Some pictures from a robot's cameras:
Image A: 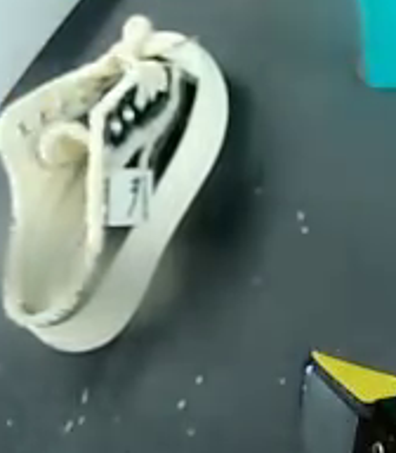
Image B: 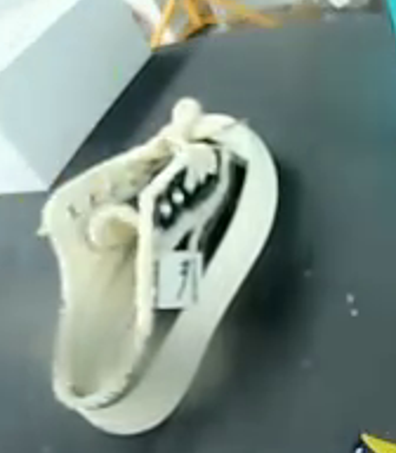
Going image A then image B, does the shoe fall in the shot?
yes
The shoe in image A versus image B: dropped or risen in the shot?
risen
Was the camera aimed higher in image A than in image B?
no
